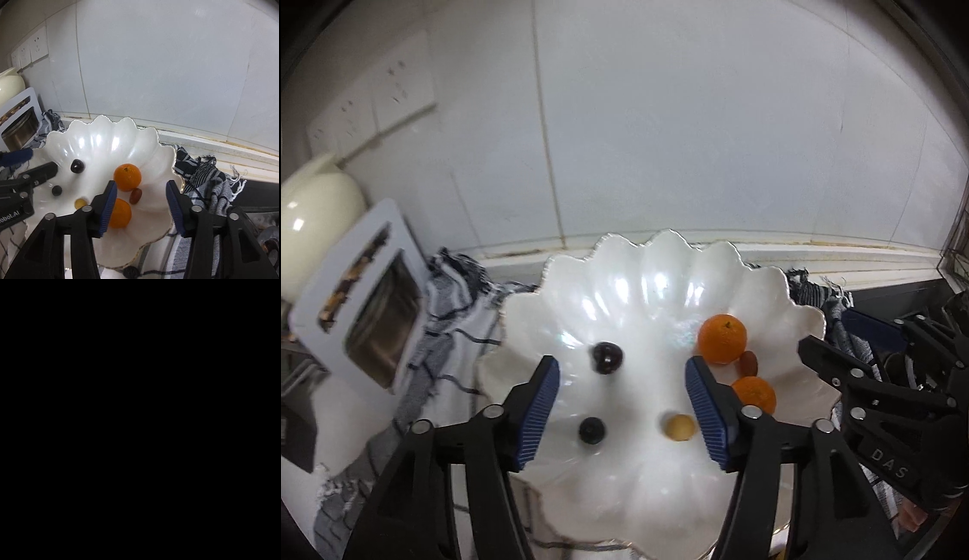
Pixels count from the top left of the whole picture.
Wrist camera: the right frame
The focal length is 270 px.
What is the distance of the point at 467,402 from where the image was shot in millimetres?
210

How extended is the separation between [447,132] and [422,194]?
3.29 inches

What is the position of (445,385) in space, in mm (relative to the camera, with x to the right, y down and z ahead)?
(-172, 90, 206)

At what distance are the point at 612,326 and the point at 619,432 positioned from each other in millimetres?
103

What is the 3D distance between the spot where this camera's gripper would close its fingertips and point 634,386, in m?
0.102

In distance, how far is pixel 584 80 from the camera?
0.566 ft

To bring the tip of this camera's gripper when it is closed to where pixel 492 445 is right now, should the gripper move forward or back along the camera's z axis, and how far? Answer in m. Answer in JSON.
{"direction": "back", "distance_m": 0.071}

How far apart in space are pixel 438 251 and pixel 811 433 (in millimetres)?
391

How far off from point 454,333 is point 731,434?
282mm

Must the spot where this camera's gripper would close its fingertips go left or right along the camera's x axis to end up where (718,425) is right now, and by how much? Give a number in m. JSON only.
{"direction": "right", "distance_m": 0.031}

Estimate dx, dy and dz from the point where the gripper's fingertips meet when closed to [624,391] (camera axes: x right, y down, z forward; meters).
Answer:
(0.003, 0.050, 0.087)

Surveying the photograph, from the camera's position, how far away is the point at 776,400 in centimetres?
18.8

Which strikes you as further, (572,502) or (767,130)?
(767,130)

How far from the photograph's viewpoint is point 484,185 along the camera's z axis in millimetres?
234

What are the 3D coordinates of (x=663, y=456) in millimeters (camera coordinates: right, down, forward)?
(33, 128, 177)

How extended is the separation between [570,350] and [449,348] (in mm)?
138

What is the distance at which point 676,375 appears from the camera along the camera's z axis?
227 mm

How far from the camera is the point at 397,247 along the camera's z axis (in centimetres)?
21.1

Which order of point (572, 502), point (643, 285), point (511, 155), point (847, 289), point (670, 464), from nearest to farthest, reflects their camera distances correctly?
point (572, 502) < point (670, 464) < point (511, 155) < point (643, 285) < point (847, 289)

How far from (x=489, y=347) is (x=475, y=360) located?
0.022 metres

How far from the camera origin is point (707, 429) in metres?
0.082

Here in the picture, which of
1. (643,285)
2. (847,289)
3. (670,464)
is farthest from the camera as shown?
(847,289)

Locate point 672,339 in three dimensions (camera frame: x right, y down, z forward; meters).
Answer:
(0.049, 0.045, 0.253)

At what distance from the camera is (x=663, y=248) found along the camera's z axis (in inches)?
10.82

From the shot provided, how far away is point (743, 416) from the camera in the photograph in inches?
2.88

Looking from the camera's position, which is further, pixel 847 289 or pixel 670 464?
pixel 847 289
